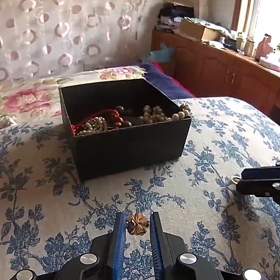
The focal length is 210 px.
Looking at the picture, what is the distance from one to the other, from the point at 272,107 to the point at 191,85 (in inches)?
31.21

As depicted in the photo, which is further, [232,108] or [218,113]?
[232,108]

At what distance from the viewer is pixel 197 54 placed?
1648mm

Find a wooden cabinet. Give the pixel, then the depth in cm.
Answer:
(233, 74), 137.4 cm

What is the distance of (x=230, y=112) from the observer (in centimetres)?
38.4

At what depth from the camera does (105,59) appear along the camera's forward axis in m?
2.03

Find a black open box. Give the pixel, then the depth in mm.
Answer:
(131,142), 206 mm

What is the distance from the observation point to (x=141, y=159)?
226 mm

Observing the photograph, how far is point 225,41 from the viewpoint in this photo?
1.60m

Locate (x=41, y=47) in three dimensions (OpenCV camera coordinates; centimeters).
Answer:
(-90.6, -89.7, 167.5)

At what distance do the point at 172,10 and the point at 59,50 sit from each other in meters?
1.18

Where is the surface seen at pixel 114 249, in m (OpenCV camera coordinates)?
(-0.010, 0.043, 0.074)

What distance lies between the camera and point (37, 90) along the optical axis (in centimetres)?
107.1

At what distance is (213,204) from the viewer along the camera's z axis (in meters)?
0.20

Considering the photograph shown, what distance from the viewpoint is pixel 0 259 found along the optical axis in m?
0.12

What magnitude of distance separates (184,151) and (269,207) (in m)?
0.13

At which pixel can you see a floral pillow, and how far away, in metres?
(9, 102), 0.961 metres

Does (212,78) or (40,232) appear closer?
(40,232)

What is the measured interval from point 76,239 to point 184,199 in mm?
112

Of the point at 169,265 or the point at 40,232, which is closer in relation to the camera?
the point at 169,265
